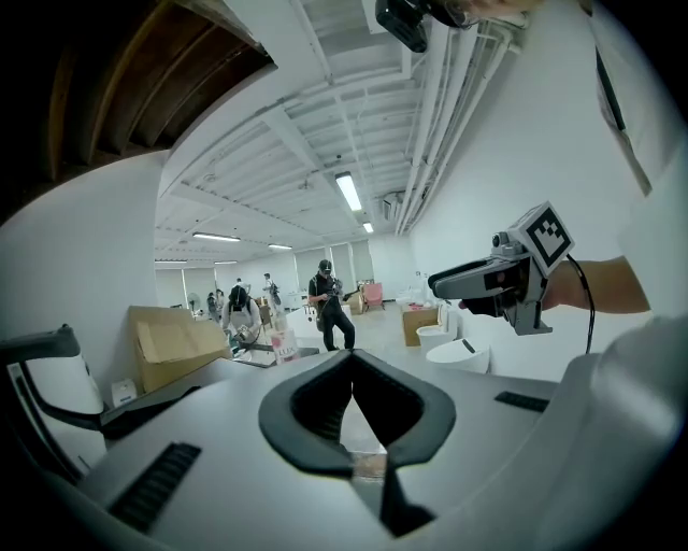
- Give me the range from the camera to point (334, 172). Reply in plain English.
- The image puts point (334, 172) at a depth of 2.06 m.
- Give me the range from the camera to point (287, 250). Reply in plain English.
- The image puts point (287, 250) at a depth of 4.90 m.
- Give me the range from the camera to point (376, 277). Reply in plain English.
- The image puts point (376, 277) at a depth of 5.05 m.
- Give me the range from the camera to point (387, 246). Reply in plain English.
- The image puts point (387, 246) at a depth of 4.90 m.
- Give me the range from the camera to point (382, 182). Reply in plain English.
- The image puts point (382, 182) at a depth of 2.51 m.
